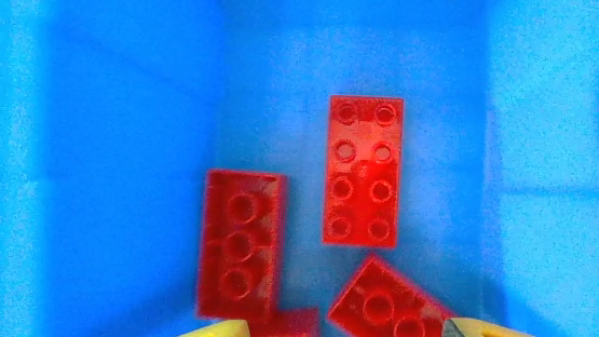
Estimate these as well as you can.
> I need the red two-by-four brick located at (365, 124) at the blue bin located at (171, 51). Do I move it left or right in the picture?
left
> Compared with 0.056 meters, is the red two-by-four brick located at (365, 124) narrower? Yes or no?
yes
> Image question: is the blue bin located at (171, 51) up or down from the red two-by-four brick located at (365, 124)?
up
